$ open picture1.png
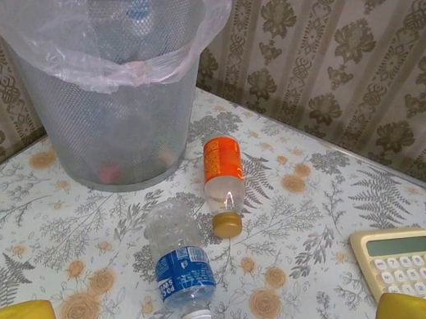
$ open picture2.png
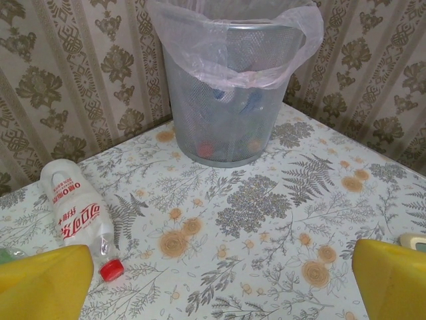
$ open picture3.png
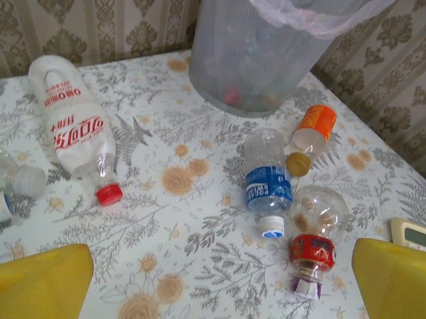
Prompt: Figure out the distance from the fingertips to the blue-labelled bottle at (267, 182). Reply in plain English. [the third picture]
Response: My estimate: 0.263 m.

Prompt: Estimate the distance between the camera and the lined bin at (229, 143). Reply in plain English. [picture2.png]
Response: About 0.486 m from the camera.

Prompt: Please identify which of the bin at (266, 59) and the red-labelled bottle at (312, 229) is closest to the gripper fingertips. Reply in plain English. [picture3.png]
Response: That would be the red-labelled bottle.

